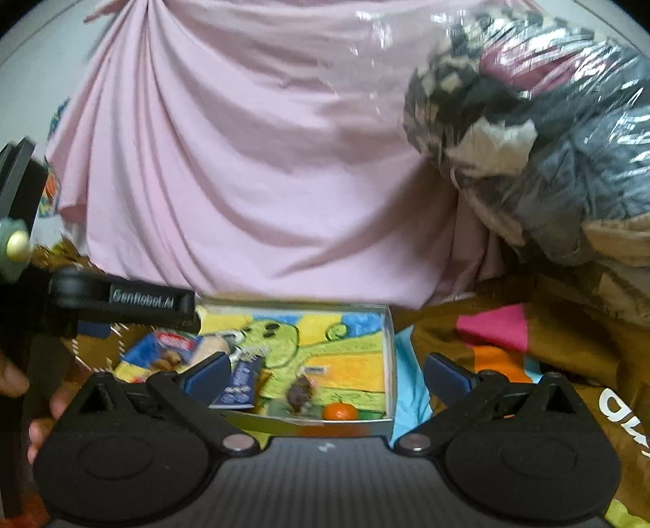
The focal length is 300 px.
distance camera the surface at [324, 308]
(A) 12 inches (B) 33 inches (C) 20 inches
C

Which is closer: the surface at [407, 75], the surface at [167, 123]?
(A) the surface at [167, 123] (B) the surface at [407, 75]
B

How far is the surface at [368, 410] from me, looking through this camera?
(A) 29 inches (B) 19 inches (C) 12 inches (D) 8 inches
C

